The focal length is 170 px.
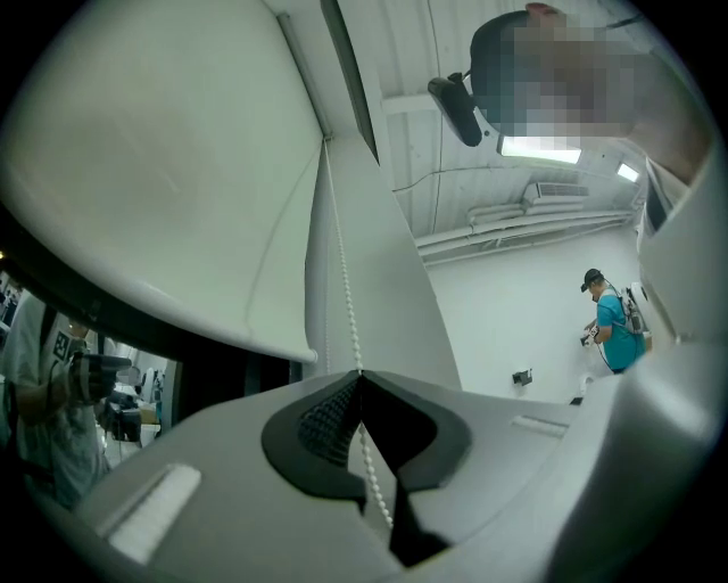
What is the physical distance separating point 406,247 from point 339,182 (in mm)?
362

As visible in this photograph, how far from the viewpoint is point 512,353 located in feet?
4.80

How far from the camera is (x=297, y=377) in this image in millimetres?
233

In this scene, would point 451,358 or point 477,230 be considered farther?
point 477,230

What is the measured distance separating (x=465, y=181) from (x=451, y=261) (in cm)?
97.1

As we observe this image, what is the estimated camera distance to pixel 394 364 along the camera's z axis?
0.23 metres

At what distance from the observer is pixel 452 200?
65.91 inches

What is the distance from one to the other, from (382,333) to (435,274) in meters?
2.01

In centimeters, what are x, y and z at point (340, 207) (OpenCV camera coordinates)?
(-5.4, -22.0, 42.8)

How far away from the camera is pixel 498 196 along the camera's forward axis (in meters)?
1.58

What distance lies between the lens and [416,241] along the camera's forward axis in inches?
68.11

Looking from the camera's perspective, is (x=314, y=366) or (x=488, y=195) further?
(x=488, y=195)

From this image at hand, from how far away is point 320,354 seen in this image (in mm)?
260

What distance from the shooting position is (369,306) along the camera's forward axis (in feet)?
0.91

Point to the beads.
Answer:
(348,298)

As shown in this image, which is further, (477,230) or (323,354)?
(477,230)

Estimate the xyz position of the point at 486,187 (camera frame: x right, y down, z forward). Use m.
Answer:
(1.393, -1.150, 1.490)

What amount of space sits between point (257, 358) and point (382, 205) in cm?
40.4
